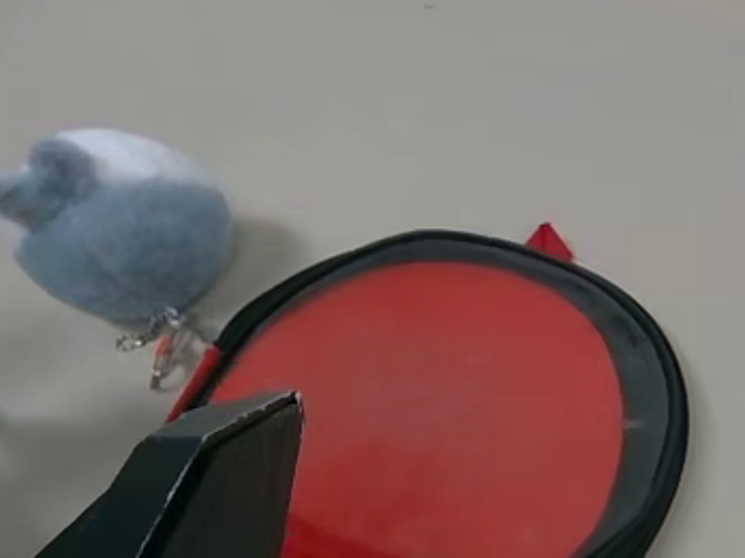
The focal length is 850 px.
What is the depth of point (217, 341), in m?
0.31
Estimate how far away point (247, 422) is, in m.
0.09
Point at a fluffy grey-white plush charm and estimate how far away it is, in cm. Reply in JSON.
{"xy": [123, 221], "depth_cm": 31.5}
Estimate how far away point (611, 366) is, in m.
0.30
